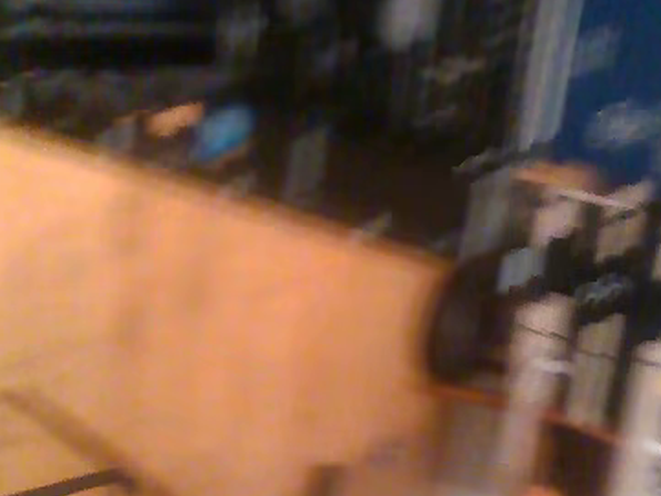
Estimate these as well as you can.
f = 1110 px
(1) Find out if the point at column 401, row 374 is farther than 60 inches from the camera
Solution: Nope.
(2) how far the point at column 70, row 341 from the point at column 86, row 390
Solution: Approximately 1.1 inches.
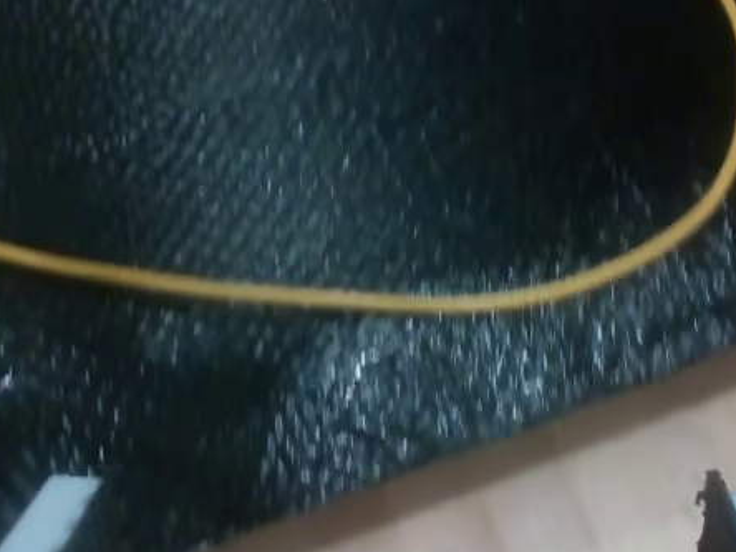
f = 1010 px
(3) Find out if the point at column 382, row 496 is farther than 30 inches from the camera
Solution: Nope.
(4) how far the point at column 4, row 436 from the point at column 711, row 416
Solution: Approximately 13.2 inches.
